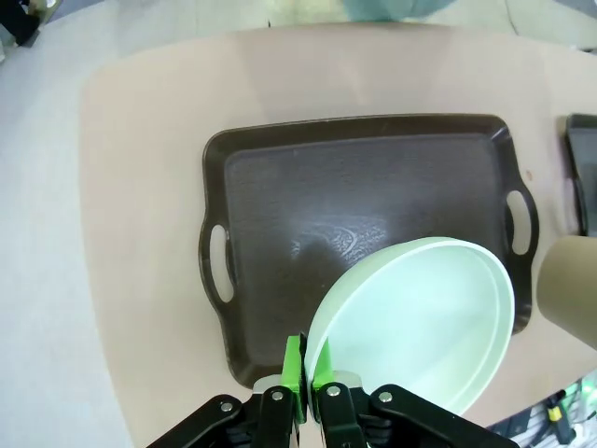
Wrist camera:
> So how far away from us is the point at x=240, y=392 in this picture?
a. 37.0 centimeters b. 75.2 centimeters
a
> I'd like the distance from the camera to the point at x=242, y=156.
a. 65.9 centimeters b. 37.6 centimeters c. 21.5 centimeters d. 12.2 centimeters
b
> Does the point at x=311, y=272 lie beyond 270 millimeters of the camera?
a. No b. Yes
b
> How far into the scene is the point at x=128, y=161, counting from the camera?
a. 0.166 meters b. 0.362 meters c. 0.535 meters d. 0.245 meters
b
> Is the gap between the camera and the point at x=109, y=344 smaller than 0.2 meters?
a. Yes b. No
b
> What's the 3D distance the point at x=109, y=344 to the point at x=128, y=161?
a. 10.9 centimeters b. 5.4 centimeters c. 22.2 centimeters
c
